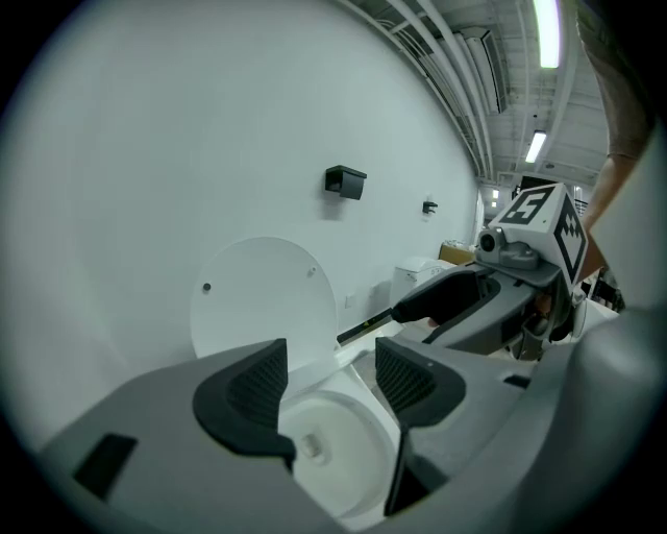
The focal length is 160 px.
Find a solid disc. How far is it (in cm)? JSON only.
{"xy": [265, 302], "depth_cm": 36.0}
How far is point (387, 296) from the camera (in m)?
1.341
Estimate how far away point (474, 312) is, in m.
0.085
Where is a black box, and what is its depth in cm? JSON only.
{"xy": [345, 181], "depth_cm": 64.2}
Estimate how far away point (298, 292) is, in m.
0.406
